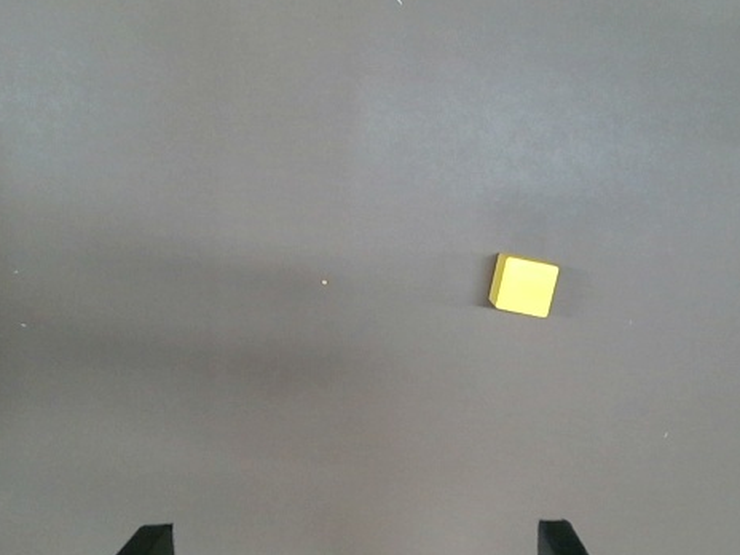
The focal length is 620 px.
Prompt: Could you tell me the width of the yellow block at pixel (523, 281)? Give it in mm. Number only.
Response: 56

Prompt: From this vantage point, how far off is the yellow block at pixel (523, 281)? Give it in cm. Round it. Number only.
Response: 57

